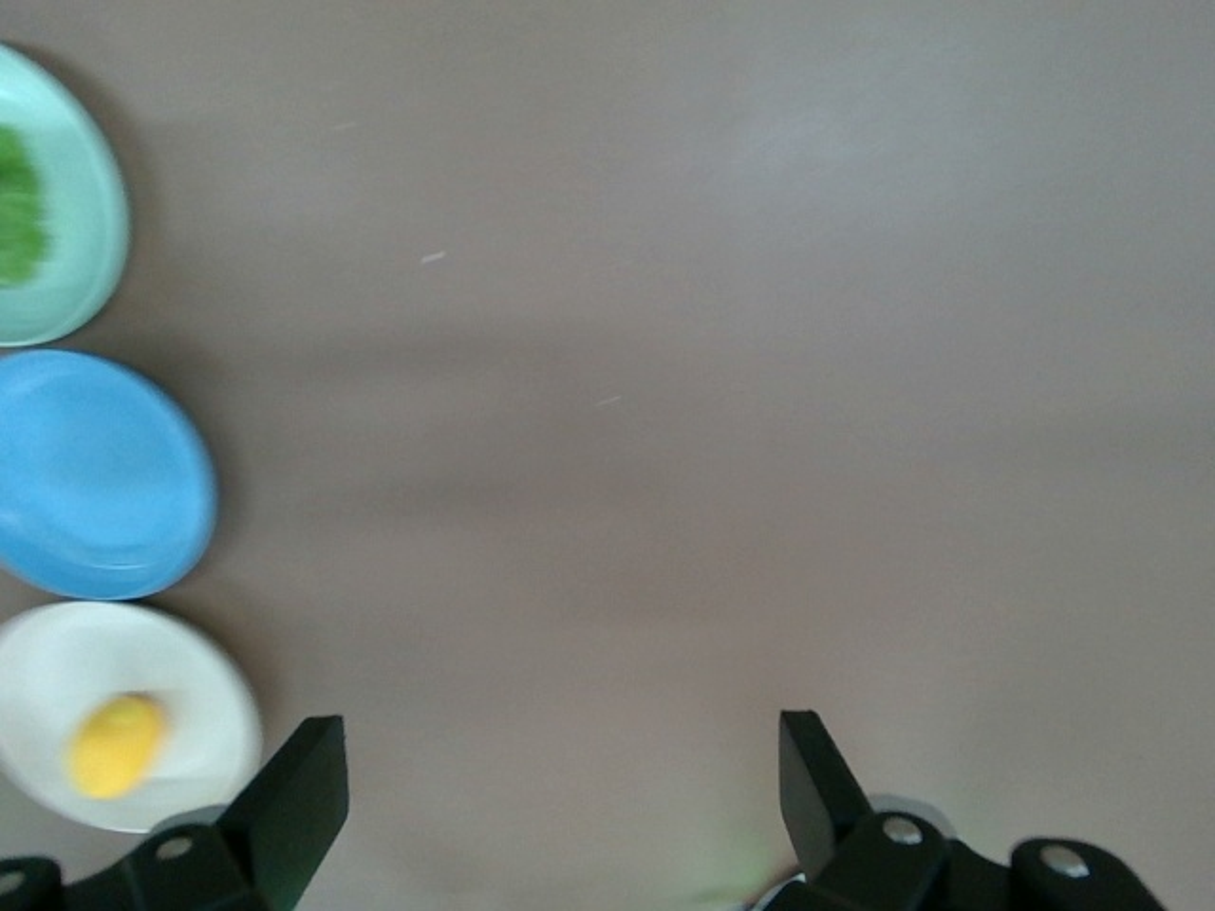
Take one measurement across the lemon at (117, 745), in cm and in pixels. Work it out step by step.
Real size ≈ 6.4 cm
Edge pixels: (88, 719), (147, 772)
Size in the image = √((147 - 88)² + (772 - 719)²) = 79 px
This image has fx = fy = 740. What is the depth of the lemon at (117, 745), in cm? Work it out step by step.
Distance from the camera = focal length × real size / size in the image = 740 × 6.4 / 79 = 59.9 cm
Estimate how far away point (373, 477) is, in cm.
56.2
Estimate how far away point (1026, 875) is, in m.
0.09
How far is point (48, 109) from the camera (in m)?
0.48
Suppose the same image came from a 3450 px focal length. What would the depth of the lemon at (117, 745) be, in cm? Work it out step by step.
Distance from the camera = focal length × real size / size in the image = 3450 × 6.4 / 79 = 279.5 cm
